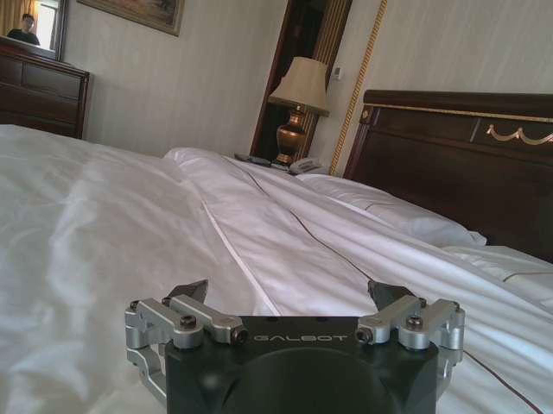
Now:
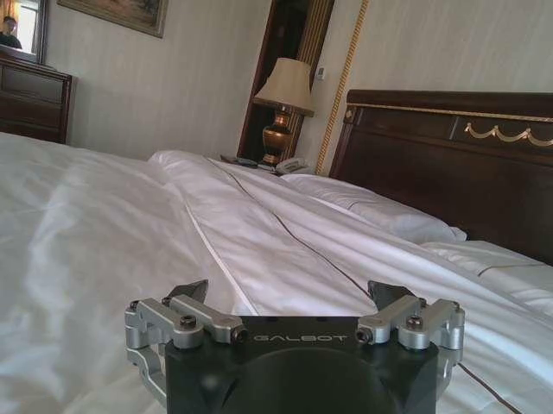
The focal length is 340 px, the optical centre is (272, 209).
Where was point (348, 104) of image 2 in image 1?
[365, 105]
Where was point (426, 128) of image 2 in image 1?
[445, 130]
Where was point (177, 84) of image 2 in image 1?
[192, 82]
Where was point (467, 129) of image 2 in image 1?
[488, 131]
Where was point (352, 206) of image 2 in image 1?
[370, 207]
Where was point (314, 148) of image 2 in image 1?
[329, 149]
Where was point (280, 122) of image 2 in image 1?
[294, 121]
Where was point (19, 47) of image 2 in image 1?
[38, 43]
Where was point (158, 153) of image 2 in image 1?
[174, 150]
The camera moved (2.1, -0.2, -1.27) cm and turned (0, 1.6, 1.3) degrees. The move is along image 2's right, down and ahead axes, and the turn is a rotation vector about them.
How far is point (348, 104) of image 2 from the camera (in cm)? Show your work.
Match in image 1: (365, 105)
Lens distortion: small
With the camera's turn undone = (365, 105) rotated by (0, -1.6, -1.3) degrees = (353, 104)
Parallax in x = 353 - 348 = 5 px, too small to triangulate
Depth by eye ≈ 200.9 cm
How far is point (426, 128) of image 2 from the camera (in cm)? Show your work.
Match in image 1: (445, 130)
Lens distortion: small
With the camera's turn undone = (445, 130) rotated by (0, -1.6, -1.3) degrees = (431, 127)
Parallax in x = 431 - 426 = 5 px, too small to triangulate
Depth by eye ≈ 153.9 cm
